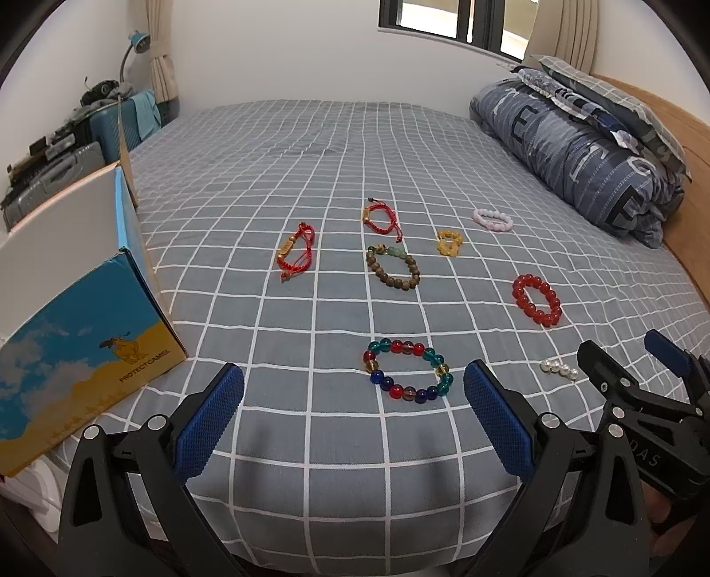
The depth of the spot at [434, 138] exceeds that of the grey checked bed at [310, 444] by 0.65 m.
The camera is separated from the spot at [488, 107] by 0.83 m.
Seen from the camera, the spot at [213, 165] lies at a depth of 0.54 m.
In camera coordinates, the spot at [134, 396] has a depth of 0.16 m.
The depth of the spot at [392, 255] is 0.30 m.
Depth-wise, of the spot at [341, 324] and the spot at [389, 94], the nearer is the spot at [341, 324].
